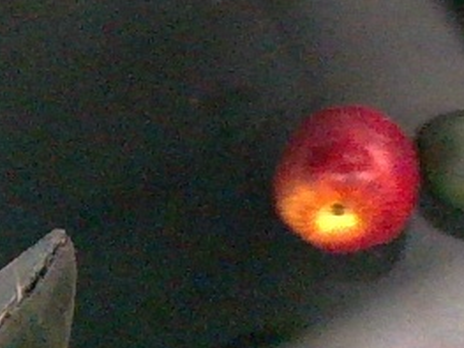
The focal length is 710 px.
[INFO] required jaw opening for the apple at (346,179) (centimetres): 7.6
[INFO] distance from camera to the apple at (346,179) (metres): 0.362
